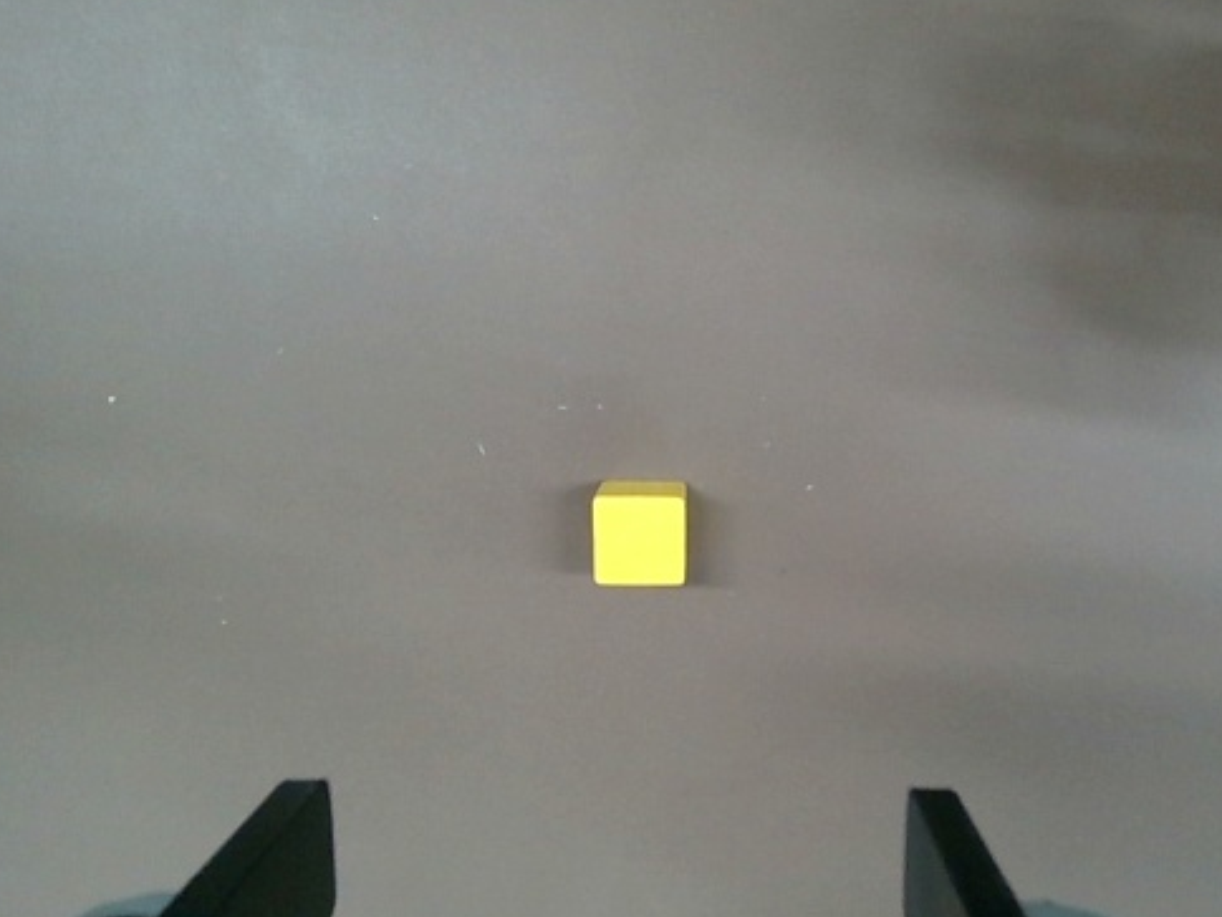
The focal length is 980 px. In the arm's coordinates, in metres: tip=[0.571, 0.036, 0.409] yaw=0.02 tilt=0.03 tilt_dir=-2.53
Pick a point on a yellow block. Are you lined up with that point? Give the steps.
Yellow block: at (640, 516)
Where the gripper would land: (683, 466)
Error right in the picture: about -0.022 m
Error up in the picture: about -0.020 m
Picture right, in the arm's axes = (cos(yaw), sin(yaw)) = (cos(0.02), sin(0.02)) = (1.000, 0.020)
Picture up, in the arm's axes = (-sin(yaw), cos(yaw)) = (-0.020, 1.000)
Move = error right * picture right + error up * picture up = -0.022 * (1.000, 0.020) + (-0.020) * (-0.020, 1.000) = (-0.022, -0.020) m
Goal = tip + move = (0.571, 0.036) + (-0.022, -0.020) = (0.549, 0.016) m
Length of the move = sqrt((-0.022)^2 + (-0.020)^2) = 0.030 m
Lined up (within 0.02 m)? 0.030 >= 0.02, so no
